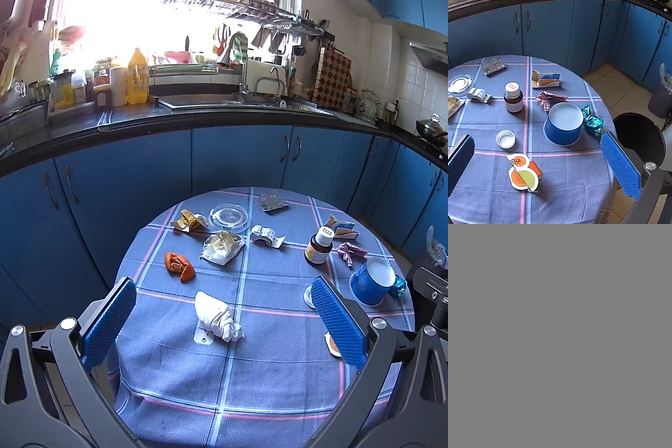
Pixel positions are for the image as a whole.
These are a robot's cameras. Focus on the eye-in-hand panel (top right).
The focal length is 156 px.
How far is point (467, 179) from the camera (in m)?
0.24
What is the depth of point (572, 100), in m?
0.40
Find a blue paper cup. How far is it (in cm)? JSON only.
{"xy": [564, 123], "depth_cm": 28.9}
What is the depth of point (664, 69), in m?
0.94
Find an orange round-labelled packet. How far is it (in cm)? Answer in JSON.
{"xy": [524, 173], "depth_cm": 23.0}
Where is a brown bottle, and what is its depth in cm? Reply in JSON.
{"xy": [513, 100], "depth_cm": 33.8}
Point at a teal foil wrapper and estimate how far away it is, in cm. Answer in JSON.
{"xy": [593, 123], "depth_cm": 32.0}
